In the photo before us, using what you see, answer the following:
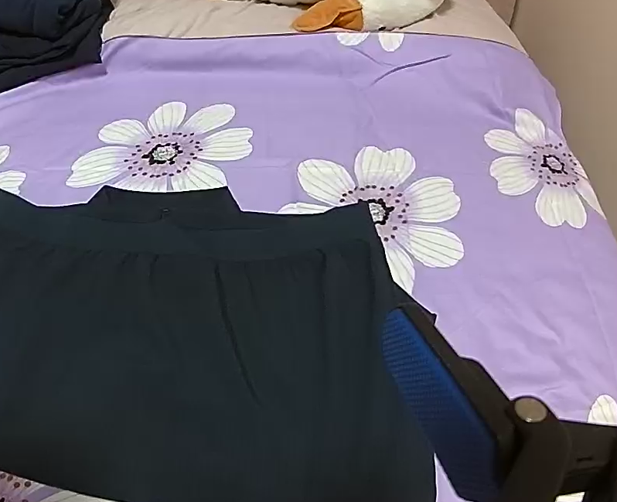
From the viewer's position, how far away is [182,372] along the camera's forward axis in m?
0.396

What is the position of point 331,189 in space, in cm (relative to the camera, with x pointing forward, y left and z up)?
(58.7, -2.9, 7.4)

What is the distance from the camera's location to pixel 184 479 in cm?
33.8

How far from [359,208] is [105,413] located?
1.077 feet

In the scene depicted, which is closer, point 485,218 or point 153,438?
point 153,438

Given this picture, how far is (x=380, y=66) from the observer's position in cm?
74.0

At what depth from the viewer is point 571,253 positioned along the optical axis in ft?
1.772

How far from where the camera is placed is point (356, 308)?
17.44 inches

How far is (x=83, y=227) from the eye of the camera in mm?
477

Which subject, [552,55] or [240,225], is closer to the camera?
[240,225]

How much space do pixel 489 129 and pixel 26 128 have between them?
718 mm

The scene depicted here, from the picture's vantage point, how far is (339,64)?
0.740 m

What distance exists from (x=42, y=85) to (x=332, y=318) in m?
0.615

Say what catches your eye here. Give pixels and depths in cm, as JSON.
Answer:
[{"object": "floral bedspread", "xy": [266, 101], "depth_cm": 69.5}]

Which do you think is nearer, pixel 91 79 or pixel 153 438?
pixel 153 438

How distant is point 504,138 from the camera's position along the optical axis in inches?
26.68

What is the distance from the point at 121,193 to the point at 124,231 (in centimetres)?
7.4

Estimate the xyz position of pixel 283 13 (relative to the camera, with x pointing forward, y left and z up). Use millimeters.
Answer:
(790, 31, 427)
